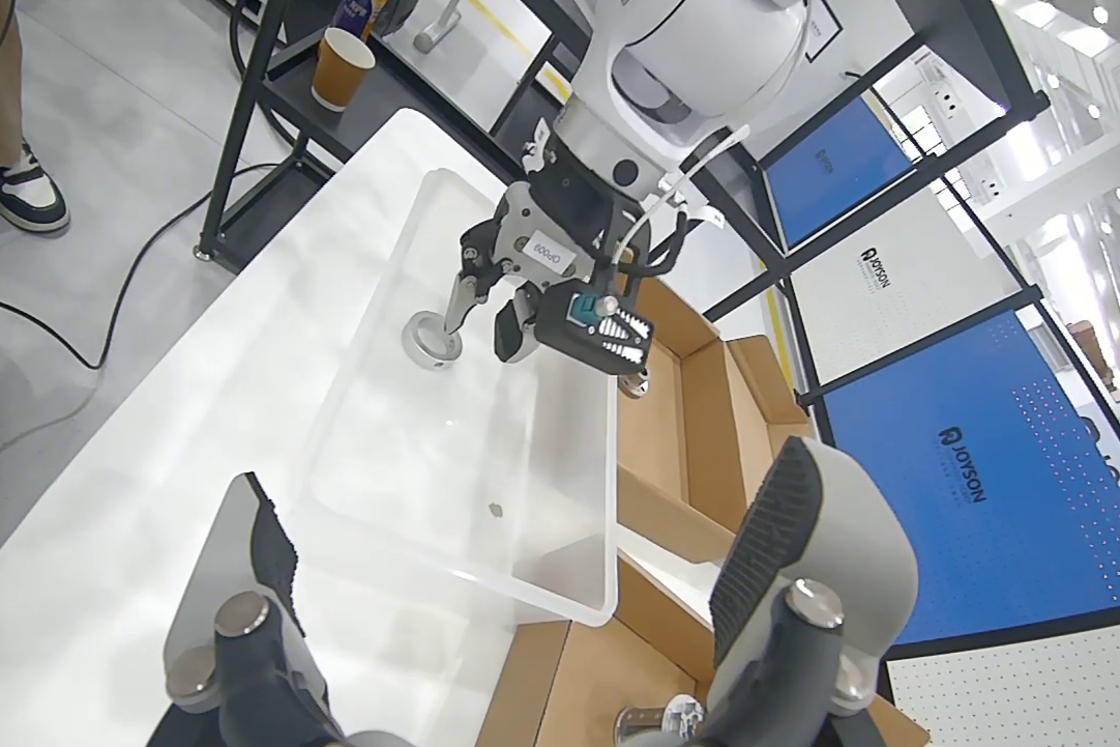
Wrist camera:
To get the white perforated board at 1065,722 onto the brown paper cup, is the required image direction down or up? up
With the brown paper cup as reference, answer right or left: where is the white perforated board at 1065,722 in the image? right
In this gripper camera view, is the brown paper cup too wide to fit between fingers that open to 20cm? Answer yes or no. no
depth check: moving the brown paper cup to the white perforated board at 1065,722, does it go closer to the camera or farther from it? farther
